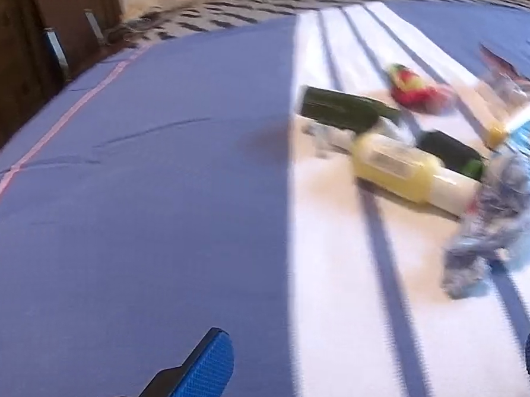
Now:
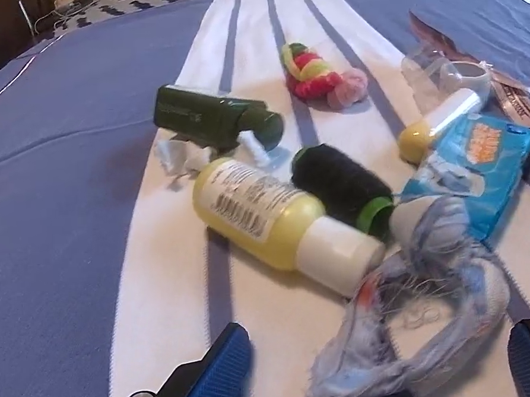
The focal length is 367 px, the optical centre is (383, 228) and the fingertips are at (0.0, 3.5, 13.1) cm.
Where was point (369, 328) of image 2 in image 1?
[477, 223]
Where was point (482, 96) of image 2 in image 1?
out of view
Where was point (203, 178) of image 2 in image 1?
[360, 144]
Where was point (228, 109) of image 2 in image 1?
[366, 104]
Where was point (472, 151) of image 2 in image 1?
out of view
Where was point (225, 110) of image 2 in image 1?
[364, 104]
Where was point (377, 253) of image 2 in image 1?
[478, 188]
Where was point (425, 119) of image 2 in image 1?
[498, 121]
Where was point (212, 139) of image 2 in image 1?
[353, 124]
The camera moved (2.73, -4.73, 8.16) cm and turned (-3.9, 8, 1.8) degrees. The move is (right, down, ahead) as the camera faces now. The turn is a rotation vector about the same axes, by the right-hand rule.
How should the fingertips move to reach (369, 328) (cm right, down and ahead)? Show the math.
Match in image 1: (477, 223)
Lens distortion: small
With the camera's turn undone = (477, 223) rotated by (3.9, -8, -1.8) degrees = (424, 196)
Disparity in y = 196 - 328 = -132 px
Pixels from centre = 196 - 228 = -32 px
Depth = (focal length * move down - pixels from centre * move ahead) / disparity = (367 * (-4.73) - (-32) * 8.16) / (-132) = (-1735.91 - (-261.12)) / (-132) = -1474.79 / (-132) = 11.2 cm
Right of the camera = (x - centre x) * depth / focal length = (369 - 383) * 11.2 / 367 = -0.4 cm
Down from the camera = (y - centre y) * depth / focal length = (328 - 228) * 11.2 / 367 = 3.1 cm
From the fingertips = (right, down, depth) - fingertips = (-0.4, 3.1, 11.2) - (0.0, 3.5, 13.1) = (-0.4, -0.4, -1.9) cm
Between the fingers? yes
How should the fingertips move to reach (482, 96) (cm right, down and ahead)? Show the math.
Match in image 1: out of view, so can't triangulate
Depth by eye: about 22.9 cm
Right of the camera: about 6.7 cm
Down from the camera: about -8.9 cm
From the fingertips = (right, down, depth) - fingertips = (6.7, -8.9, 22.9) - (0.0, 3.5, 13.1) = (6.7, -12.4, 9.8) cm
Between the fingers? no
